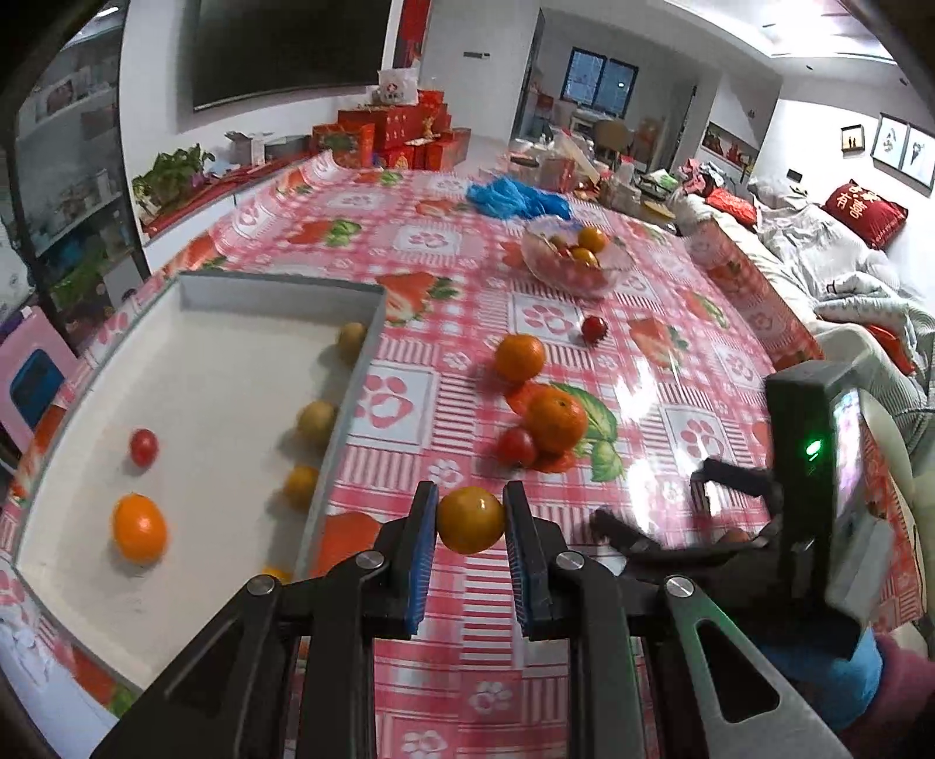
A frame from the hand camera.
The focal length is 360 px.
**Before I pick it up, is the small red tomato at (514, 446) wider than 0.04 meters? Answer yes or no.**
No.

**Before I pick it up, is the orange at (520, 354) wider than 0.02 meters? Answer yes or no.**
Yes.

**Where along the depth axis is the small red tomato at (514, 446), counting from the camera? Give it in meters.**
~0.204 meters.

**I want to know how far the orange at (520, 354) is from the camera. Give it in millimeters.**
~242 millimeters.

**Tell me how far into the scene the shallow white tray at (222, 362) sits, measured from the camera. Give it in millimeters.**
~225 millimeters.

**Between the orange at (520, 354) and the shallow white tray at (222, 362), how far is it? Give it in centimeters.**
~22.2 centimeters.

